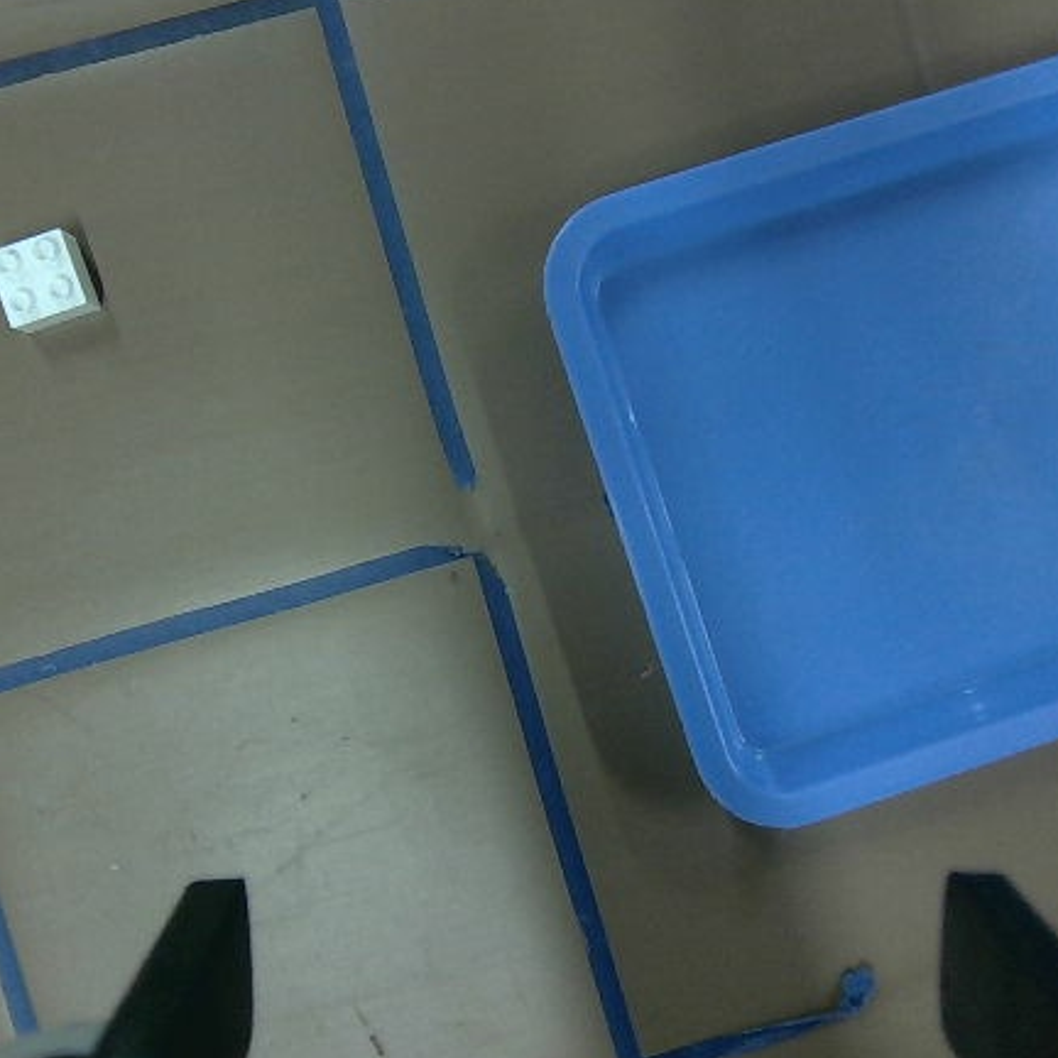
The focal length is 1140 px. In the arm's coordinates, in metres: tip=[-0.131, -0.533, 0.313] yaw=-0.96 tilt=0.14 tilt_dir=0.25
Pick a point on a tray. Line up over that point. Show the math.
Tray: pixel (929, 368)
Going straight down, the gripper lands at: (512, 632)
Gap right in the picture ≈ 0.182 m
Gap up in the picture ≈ 0.110 m
Picture right, in the arm's axes = (cos(yaw), sin(yaw)) = (cos(-0.96), sin(-0.96)) = (0.574, -0.819)
Picture up, in the arm's axes = (-sin(yaw), cos(yaw)) = (0.819, 0.574)
Move = gap right × picture right + gap up × picture up = 0.182 × (0.574, -0.819) + 0.110 × (0.819, 0.574) = (0.195, -0.086) m
New position = tip + move = (-0.131, -0.533) + (0.195, -0.086) = (0.064, -0.619) m
Length of the move = √(0.195² + (-0.086)²) = 0.213 m
Lined up already (within 0.02 m)? 0.213 ≥ 0.02, so no
